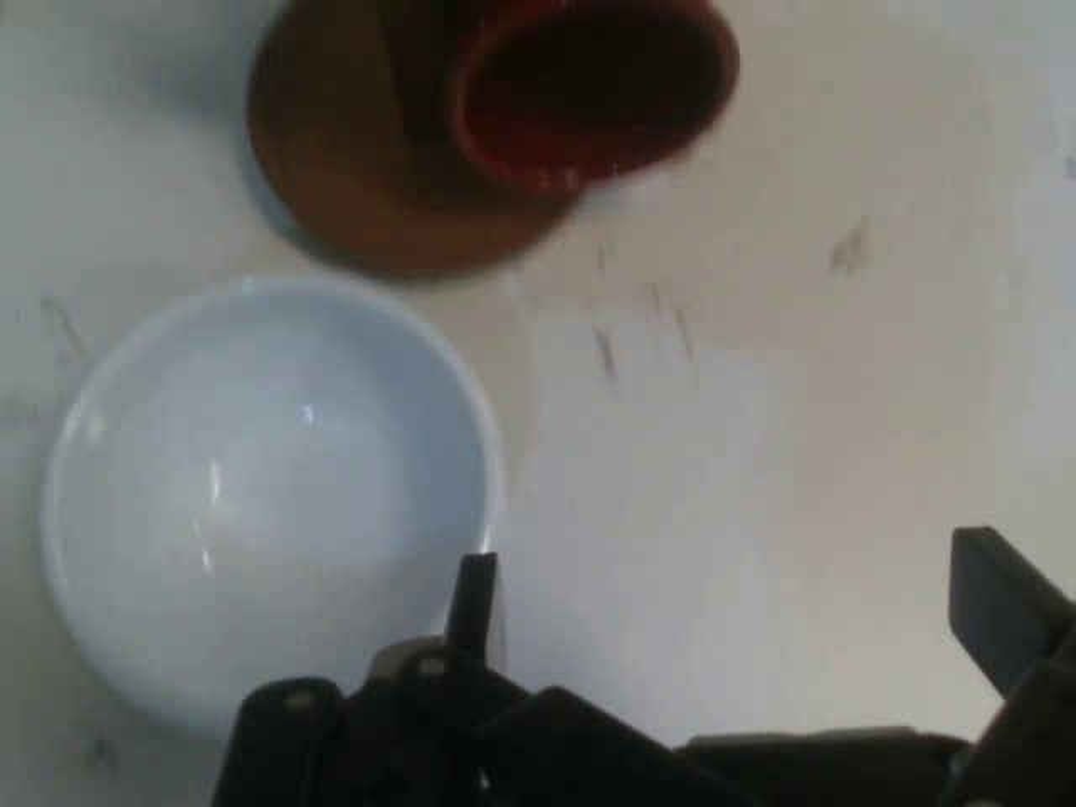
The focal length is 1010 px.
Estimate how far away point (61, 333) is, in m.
0.40
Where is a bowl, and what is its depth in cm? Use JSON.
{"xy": [254, 486], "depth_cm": 37.5}
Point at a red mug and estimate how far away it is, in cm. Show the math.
Position in the image: (589, 83)
Opposite edges: (412, 96), (728, 96)
Span in the image = 728 − 412 = 316 px
Actual span ≈ 11.6 cm
Distance from the camera = focal length × actual span / span in the image = 1010 × 11.6 / 316 = 37.1 cm
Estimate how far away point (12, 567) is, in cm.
38.0
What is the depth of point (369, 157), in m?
0.41
